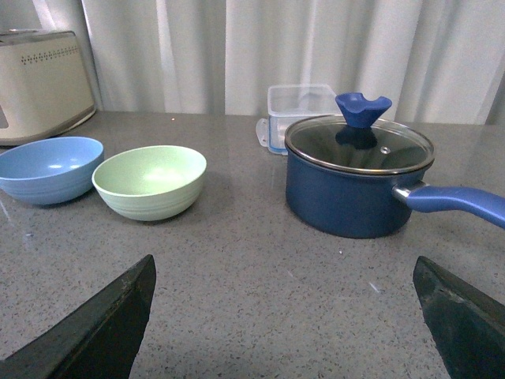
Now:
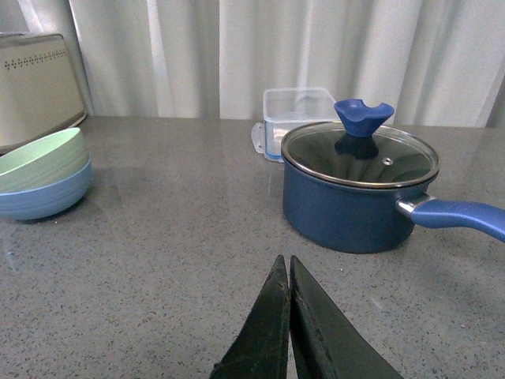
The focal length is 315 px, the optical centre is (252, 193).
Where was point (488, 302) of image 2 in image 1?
[479, 282]
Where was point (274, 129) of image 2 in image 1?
[278, 123]
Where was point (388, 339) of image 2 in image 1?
[383, 314]
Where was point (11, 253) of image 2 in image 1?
[30, 235]
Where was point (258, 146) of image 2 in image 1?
[262, 140]
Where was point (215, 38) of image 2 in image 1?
[221, 36]
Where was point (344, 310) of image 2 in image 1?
[342, 288]
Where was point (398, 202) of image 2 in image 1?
[395, 188]
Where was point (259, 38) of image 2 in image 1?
[264, 36]
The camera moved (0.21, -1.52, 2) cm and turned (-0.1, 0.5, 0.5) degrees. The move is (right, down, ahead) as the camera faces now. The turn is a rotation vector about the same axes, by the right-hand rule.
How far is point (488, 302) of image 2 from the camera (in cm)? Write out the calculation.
Match in image 1: (479, 282)
Lens distortion: small
With the camera's turn undone = (479, 282) rotated by (0.1, -0.5, -0.5) degrees = (475, 279)
Parallax in y = 279 − 302 = -23 px
Pixels from centre = 279 − 193 = 86 px
Depth = (focal length × move down − pixels from centre × move ahead) ÷ parallax = (315 × (-1.52) − 86 × 2) ÷ (-23) = (-478.8 − 172) ÷ (-23) = -650.8 ÷ (-23) = 28.3 cm
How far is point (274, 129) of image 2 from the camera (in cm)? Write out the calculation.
Match in image 1: (278, 123)
Lens distortion: small
With the camera's turn undone = (278, 123) rotated by (0.1, -0.5, -0.5) degrees = (275, 122)
Parallax in y = 122 − 129 = -7 px, too small to triangulate
Estimated depth ≈ 52.4 cm
